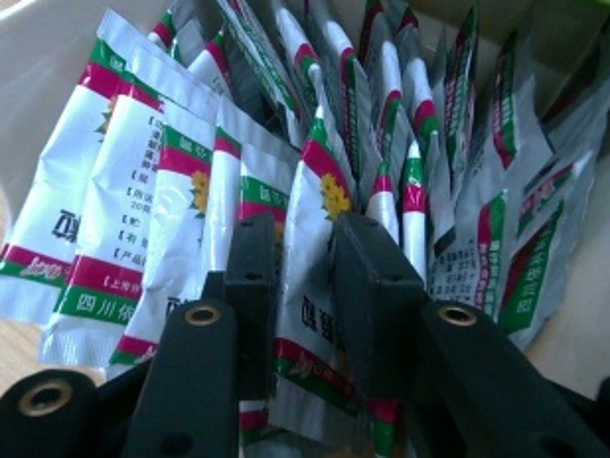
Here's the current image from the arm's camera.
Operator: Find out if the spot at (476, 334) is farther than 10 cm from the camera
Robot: no
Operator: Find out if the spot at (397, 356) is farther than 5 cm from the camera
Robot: yes
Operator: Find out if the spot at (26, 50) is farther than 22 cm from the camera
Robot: no
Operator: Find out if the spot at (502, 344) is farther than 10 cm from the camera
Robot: no
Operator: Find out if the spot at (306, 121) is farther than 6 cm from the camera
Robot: yes
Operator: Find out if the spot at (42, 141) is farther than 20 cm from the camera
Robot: no
